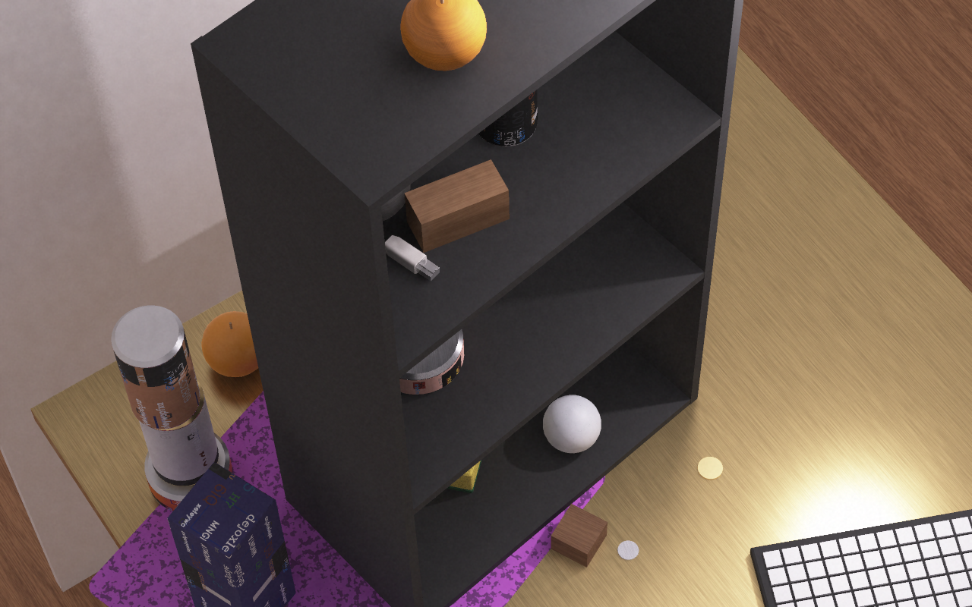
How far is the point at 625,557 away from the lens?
2.234m

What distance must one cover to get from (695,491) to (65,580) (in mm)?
1173

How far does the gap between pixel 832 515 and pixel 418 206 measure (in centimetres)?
65.6

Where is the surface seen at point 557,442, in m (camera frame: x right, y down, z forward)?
(0.071, 0.138, 2.253)

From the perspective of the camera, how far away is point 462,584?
2.212 meters

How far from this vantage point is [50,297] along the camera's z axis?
8.589 feet

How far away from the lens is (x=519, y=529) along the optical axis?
7.358 ft

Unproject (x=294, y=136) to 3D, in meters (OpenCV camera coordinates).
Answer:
(-0.136, -0.118, 1.614)

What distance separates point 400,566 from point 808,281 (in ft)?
1.915

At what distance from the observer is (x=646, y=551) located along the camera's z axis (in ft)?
7.347

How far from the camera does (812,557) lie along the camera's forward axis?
2213 mm

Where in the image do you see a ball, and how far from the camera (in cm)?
[572,423], 224.2 cm

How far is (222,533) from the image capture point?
6.679 feet

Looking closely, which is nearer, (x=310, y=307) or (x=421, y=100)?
(x=421, y=100)

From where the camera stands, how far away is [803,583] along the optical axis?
2.199 metres

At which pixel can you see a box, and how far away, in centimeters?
(231, 544), 203.0 centimeters

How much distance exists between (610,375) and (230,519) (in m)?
0.476

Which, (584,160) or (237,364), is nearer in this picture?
(584,160)

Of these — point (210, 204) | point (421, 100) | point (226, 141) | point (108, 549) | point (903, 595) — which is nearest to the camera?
point (421, 100)
